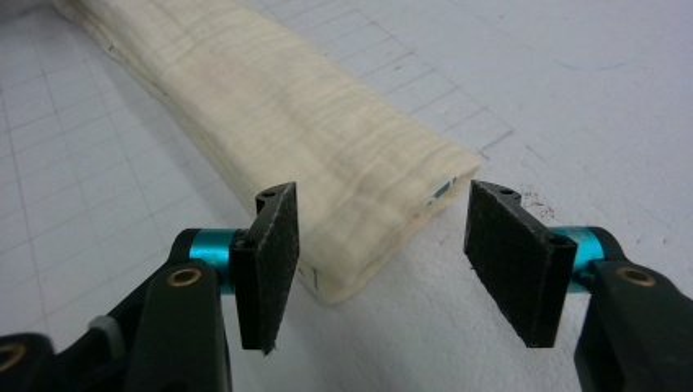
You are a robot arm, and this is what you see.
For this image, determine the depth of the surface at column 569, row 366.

11.8 cm

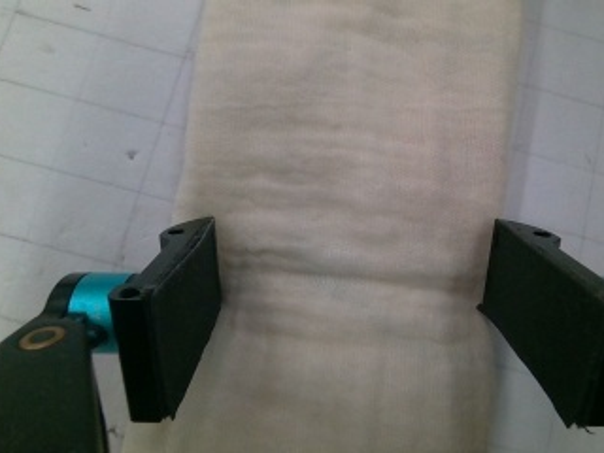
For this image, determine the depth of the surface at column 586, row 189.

11.3 cm

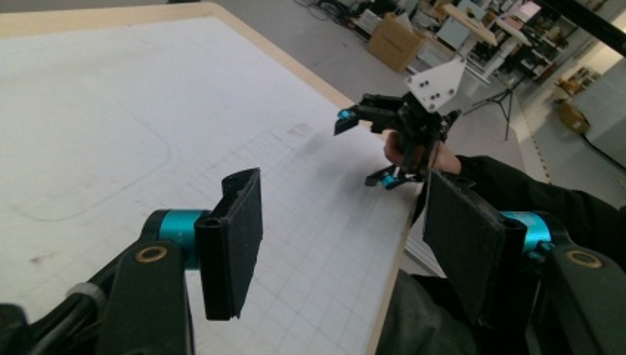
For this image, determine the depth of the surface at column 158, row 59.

45.2 cm

